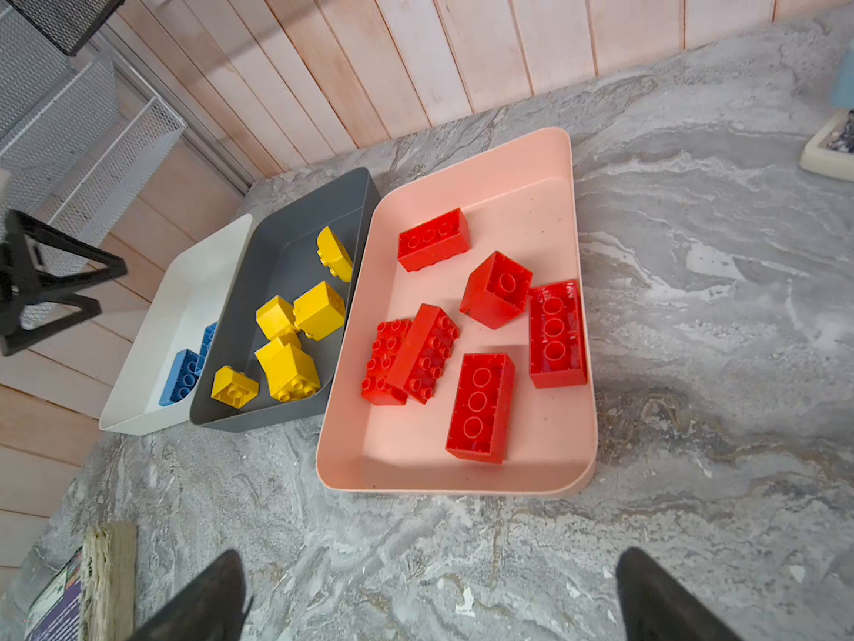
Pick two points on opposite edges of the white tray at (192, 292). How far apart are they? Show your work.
True size ≈ 28.8 cm
Edges: (136, 434), (233, 221)
Apparent size = √((233 - 136)² + (434 - 221)²) = 234 px
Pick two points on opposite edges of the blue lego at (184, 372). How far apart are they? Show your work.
True size ≈ 6.0 cm
Edges: (174, 403), (192, 351)
Apparent size = √((192 - 174)² + (403 - 351)²) = 55 px
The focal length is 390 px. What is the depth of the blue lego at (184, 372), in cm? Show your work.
Depth = focal length × true size / apparent size = 390 × 6.0 / 55 = 42.5 cm
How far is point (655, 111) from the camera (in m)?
0.327
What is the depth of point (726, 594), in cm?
17.6
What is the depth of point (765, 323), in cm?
21.7
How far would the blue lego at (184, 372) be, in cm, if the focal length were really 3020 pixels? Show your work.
Depth = focal length × true size / apparent size = 3020 × 6.0 / 55 = 329.5 cm
